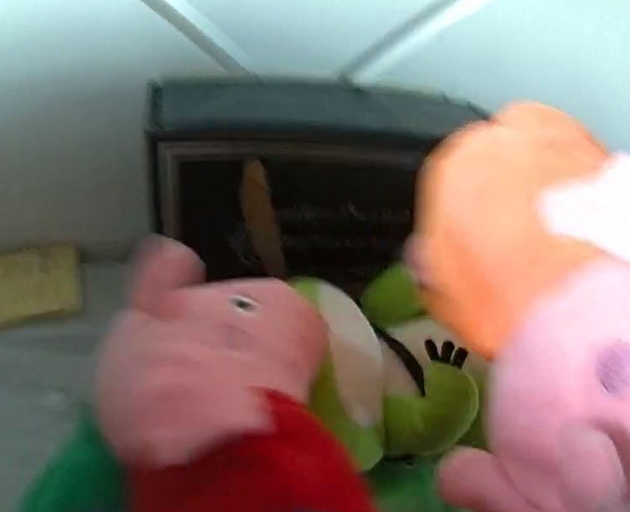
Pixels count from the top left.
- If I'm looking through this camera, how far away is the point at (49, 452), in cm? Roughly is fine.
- 31 centimetres
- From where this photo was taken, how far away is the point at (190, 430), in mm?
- 166 millimetres
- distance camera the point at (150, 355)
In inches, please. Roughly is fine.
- 7 inches
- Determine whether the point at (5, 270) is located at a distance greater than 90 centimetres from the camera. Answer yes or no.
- No
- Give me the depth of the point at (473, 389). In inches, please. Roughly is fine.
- 11 inches
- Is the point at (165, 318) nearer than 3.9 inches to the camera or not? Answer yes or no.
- No
